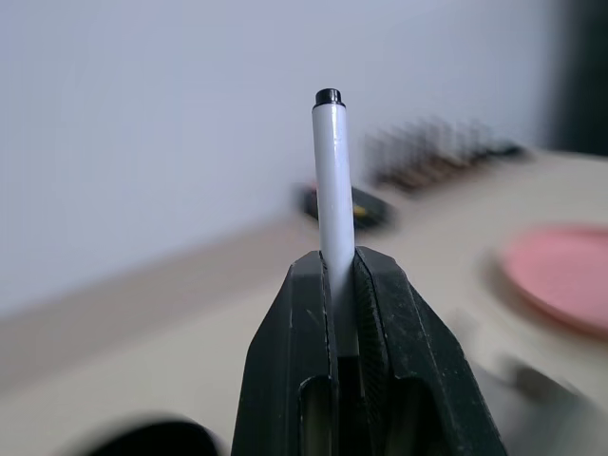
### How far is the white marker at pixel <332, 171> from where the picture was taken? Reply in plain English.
The camera sees the white marker at pixel <332, 171> at a depth of 9.6 centimeters.

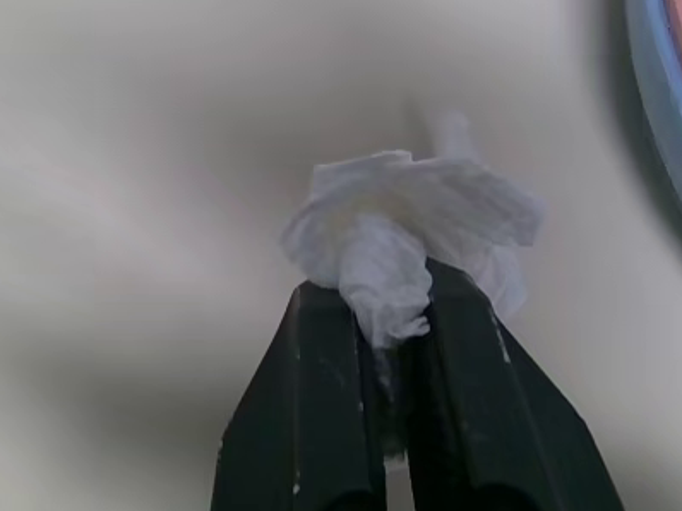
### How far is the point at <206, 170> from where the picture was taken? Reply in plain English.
The camera sees the point at <206, 170> at a depth of 12.8 centimeters.

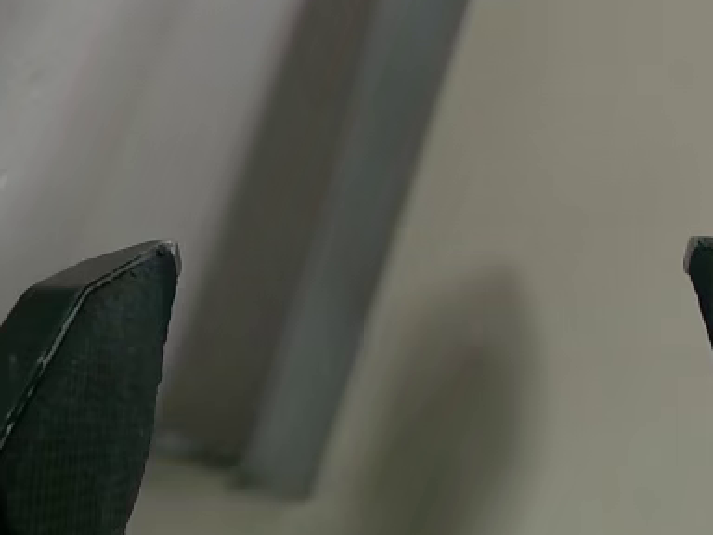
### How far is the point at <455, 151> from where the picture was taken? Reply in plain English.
The camera sees the point at <455, 151> at a depth of 14.9 centimeters.

